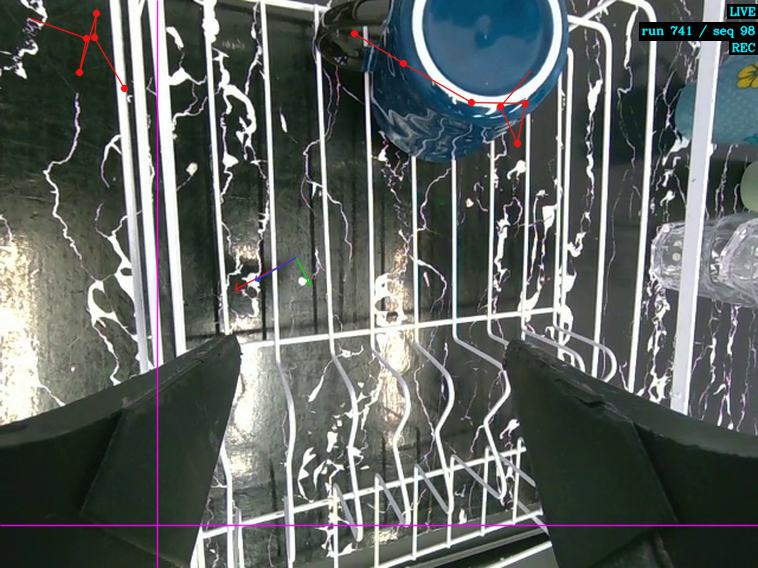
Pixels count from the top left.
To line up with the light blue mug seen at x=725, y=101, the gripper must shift right.
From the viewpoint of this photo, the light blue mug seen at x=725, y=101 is 382 mm away.
